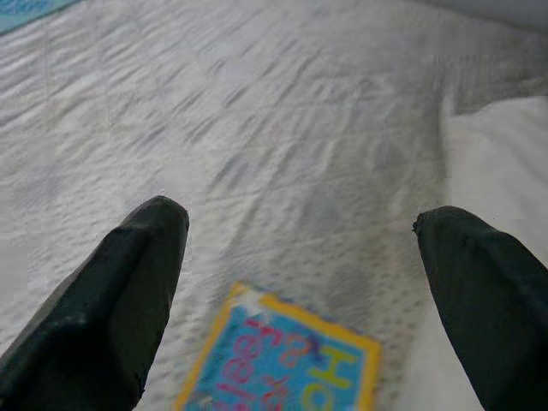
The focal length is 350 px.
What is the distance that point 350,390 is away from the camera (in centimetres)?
36.9

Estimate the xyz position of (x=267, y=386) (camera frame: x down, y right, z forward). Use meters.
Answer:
(0.190, -0.006, 0.359)

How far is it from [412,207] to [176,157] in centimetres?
38.7

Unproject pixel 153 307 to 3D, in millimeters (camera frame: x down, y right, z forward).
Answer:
(23, -26, 74)

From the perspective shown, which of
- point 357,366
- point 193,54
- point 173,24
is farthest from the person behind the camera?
point 173,24

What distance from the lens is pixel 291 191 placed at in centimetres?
54.4

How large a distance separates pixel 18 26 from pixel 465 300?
101.6cm

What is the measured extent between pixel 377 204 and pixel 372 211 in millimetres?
20

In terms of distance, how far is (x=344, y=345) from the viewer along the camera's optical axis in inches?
15.71

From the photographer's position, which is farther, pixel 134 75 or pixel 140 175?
pixel 134 75

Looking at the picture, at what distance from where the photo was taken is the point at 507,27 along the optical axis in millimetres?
1056

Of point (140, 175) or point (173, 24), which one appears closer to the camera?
point (140, 175)

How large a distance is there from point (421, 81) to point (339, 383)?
0.703m

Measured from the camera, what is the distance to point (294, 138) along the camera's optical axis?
626 millimetres

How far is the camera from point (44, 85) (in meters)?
0.648

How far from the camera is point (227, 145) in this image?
59.2 centimetres

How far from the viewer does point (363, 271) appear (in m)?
0.473

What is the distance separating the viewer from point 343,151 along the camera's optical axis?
62.2 cm

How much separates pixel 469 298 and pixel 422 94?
2.632 ft

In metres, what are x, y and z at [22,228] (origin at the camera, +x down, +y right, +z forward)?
(0.033, -0.323, 0.449)

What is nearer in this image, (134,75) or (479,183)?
(479,183)

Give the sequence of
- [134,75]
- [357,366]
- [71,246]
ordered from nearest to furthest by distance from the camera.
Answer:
[357,366], [71,246], [134,75]

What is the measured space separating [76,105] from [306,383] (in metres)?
0.585
